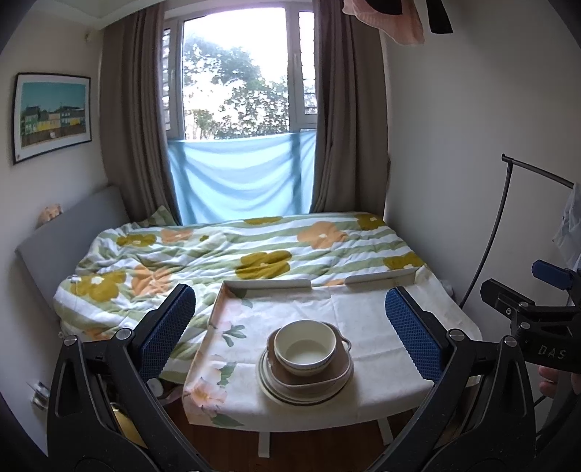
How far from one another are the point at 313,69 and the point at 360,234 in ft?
4.215

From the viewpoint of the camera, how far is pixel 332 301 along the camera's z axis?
1.998 feet

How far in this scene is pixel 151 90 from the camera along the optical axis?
113.9cm

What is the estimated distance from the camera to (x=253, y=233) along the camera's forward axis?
1362mm

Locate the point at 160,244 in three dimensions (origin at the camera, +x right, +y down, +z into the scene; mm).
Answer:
(-777, 63, 1196)

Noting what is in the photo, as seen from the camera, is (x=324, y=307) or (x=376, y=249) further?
(x=376, y=249)

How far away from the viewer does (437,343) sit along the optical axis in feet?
0.221

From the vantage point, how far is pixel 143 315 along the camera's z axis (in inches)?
30.13

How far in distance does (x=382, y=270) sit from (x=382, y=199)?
2.564ft

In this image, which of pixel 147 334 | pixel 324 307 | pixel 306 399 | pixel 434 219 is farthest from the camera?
pixel 434 219

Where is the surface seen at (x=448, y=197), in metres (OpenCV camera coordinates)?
(0.784, -0.180, 0.909)

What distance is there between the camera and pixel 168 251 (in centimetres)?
113.6

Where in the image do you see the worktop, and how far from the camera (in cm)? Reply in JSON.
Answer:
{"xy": [368, 327], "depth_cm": 50.9}

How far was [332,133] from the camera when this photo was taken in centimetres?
140.3

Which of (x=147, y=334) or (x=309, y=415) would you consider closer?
(x=147, y=334)

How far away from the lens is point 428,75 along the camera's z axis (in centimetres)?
79.4

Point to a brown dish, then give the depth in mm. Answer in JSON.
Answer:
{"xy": [313, 377], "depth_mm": 346}

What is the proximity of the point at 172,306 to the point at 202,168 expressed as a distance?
172.4 centimetres

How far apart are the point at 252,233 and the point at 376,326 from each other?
1000 mm

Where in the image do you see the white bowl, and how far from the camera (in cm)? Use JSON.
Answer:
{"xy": [305, 348], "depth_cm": 41.5}
